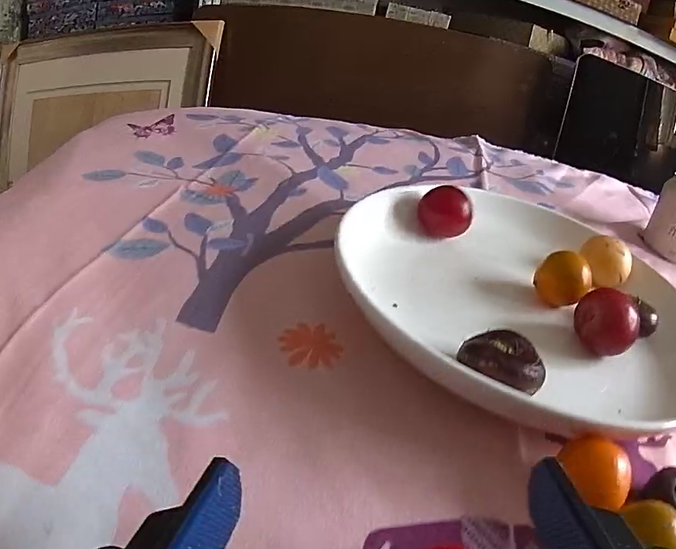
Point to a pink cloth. [97, 300]
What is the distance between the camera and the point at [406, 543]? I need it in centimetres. 15 centimeters.
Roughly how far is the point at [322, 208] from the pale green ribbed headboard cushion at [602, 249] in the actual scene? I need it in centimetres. I can't answer that: there isn't a pale green ribbed headboard cushion in the photo.
